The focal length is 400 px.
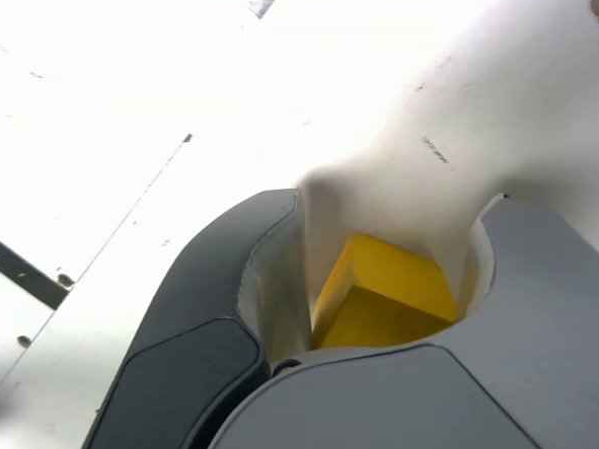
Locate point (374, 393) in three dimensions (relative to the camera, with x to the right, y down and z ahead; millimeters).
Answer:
(11, 24, 56)

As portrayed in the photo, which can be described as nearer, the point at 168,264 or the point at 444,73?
the point at 444,73

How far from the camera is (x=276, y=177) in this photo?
0.519 feet

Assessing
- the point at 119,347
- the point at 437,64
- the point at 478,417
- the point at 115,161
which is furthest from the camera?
the point at 119,347

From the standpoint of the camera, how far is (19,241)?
19.9 centimetres

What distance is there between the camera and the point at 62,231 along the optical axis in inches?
7.52

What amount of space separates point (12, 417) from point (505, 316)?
1.099 feet

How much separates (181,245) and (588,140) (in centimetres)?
16.3

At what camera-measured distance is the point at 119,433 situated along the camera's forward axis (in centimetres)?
5.9

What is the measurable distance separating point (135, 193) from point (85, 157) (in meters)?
0.026

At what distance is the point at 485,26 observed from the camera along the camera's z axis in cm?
12.3

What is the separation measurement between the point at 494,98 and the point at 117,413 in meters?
0.137

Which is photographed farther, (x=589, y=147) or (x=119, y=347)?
(x=119, y=347)

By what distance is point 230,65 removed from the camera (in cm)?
14.3

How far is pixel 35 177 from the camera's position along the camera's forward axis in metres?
0.180

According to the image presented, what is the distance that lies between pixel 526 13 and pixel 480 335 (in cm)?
10.7

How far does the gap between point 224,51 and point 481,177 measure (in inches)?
4.06

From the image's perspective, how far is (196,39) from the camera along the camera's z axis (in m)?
0.141

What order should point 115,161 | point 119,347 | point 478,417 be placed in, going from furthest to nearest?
1. point 119,347
2. point 115,161
3. point 478,417

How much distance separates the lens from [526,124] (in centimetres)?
13.2

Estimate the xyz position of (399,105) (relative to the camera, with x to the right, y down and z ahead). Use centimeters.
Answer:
(3.5, -4.1, 13.8)

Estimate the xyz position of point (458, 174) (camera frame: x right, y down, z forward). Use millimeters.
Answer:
(58, -18, 144)

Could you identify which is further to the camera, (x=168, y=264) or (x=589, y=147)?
(x=168, y=264)
